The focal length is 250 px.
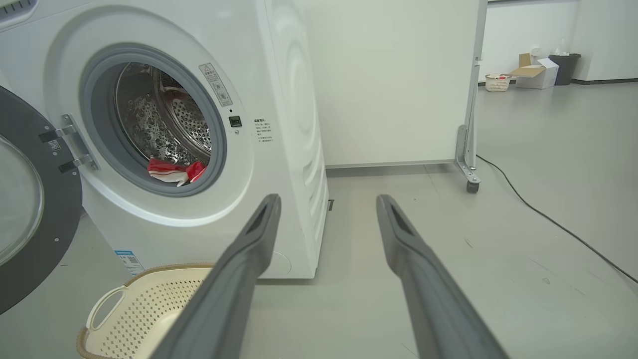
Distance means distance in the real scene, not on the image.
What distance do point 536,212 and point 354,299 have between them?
66.8 centimetres

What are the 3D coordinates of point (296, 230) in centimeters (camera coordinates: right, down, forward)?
(-4.5, 11.5, 54.4)

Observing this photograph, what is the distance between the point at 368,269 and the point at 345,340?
19.8cm

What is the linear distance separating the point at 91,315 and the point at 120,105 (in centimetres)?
43.8

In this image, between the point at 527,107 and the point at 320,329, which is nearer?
the point at 320,329

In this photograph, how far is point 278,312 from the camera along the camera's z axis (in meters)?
0.57

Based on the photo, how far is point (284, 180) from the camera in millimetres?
485

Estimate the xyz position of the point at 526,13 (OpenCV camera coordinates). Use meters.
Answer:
(1.859, -1.463, 2.069)

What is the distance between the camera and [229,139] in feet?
1.55

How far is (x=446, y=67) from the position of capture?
2.745 ft

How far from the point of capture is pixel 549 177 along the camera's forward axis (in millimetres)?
917

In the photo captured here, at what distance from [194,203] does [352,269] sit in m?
0.43

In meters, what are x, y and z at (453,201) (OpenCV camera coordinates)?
(0.489, 0.085, 0.880)

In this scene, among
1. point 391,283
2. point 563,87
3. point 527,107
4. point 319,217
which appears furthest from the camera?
point 563,87

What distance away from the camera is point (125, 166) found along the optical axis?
543 millimetres

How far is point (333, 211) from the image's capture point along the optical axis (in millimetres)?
910

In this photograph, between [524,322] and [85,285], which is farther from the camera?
[85,285]

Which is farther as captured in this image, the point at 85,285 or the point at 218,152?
the point at 85,285

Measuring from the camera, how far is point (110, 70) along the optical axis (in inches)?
17.75

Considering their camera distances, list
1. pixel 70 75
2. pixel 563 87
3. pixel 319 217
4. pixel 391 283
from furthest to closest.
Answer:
pixel 563 87 → pixel 319 217 → pixel 391 283 → pixel 70 75

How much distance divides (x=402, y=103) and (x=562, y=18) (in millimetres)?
2457

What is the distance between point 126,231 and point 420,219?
2.777ft

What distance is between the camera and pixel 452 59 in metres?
0.82
